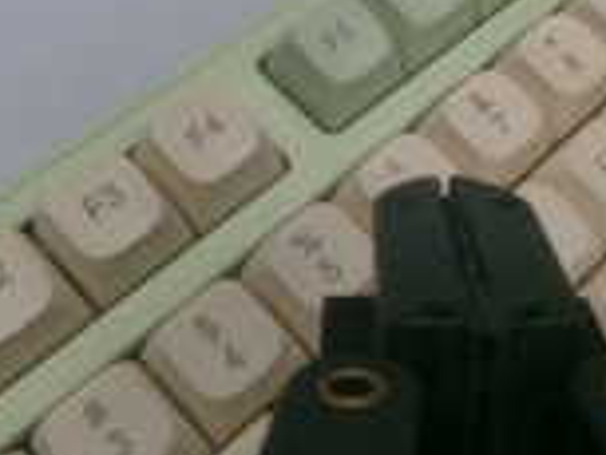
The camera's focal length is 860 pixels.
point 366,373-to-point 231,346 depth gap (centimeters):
4.7
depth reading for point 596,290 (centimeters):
12.9
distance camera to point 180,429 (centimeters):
11.7
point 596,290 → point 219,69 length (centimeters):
7.3
